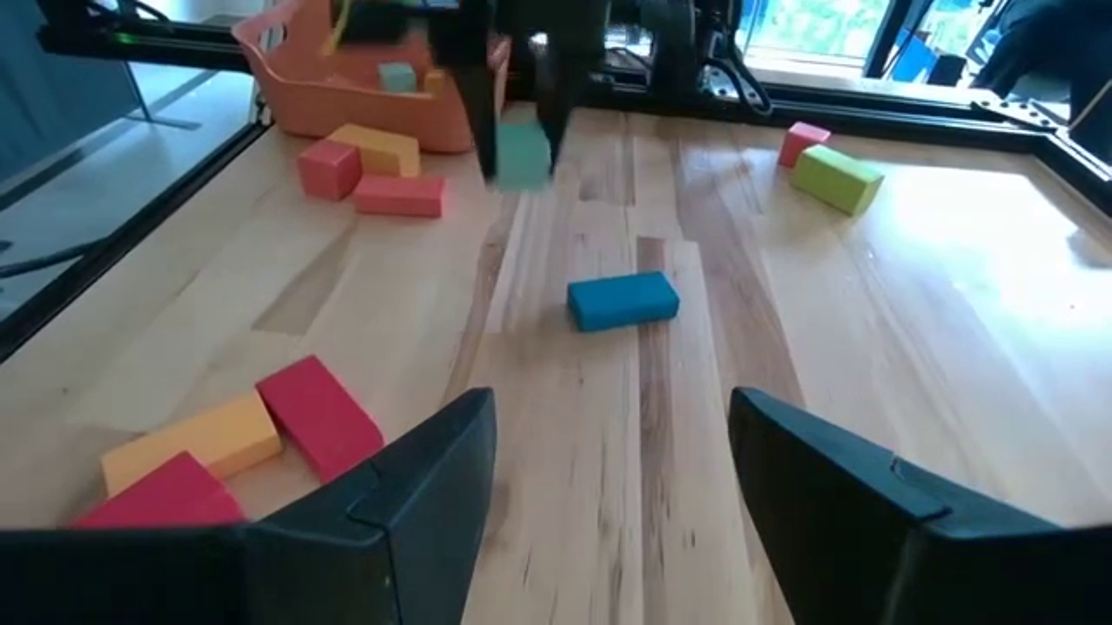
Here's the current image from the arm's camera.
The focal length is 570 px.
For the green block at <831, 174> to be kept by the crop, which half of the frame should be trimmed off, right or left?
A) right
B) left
B
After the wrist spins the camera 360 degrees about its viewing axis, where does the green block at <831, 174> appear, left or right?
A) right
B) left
A
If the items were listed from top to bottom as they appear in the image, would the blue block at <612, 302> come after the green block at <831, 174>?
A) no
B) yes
B
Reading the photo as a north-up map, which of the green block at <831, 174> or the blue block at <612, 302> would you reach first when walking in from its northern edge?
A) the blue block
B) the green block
B
